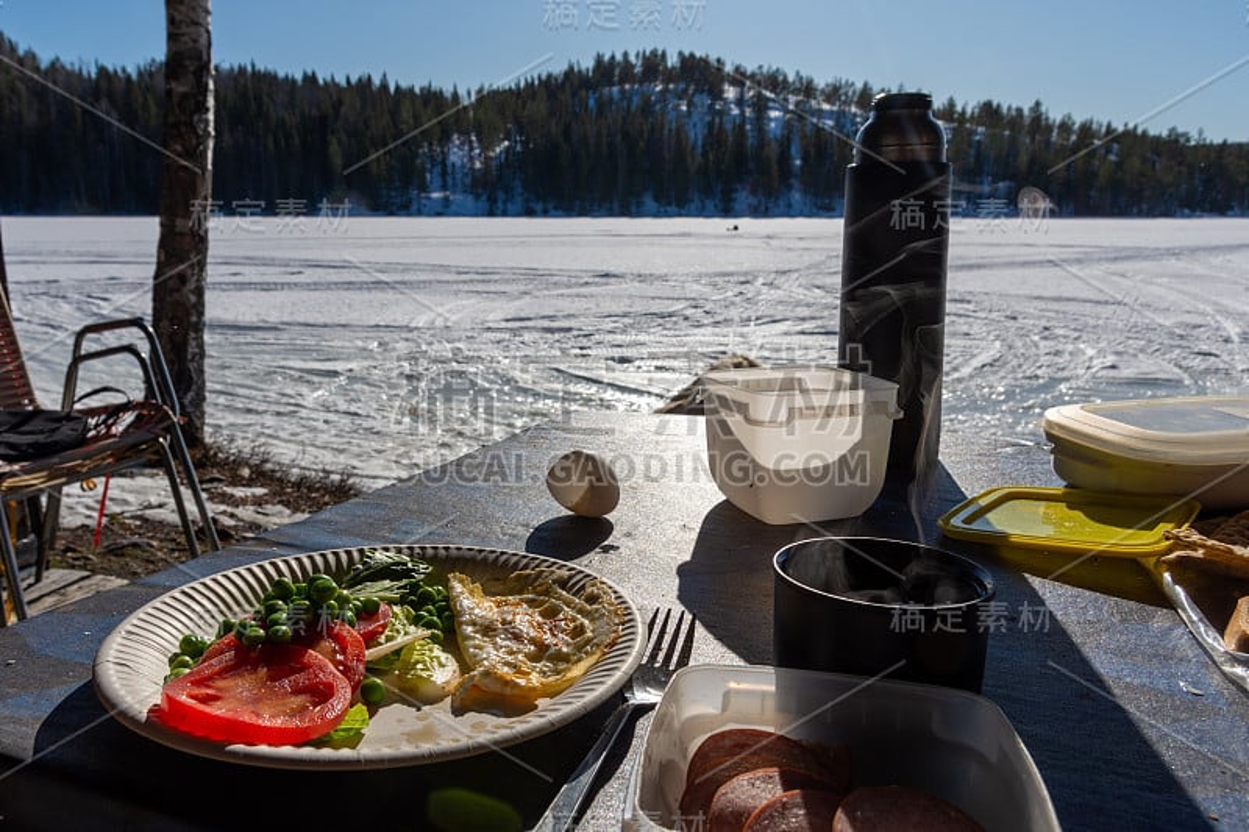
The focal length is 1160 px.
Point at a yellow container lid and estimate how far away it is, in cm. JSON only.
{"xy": [1070, 522], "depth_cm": 72.8}
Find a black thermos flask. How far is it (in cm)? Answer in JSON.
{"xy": [900, 270], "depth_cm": 81.2}
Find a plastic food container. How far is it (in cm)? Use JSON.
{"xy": [798, 440], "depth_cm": 71.7}
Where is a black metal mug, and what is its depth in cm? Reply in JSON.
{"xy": [881, 611], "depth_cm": 46.8}
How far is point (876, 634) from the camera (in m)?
0.47
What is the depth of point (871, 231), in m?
0.82
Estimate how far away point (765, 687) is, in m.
0.45
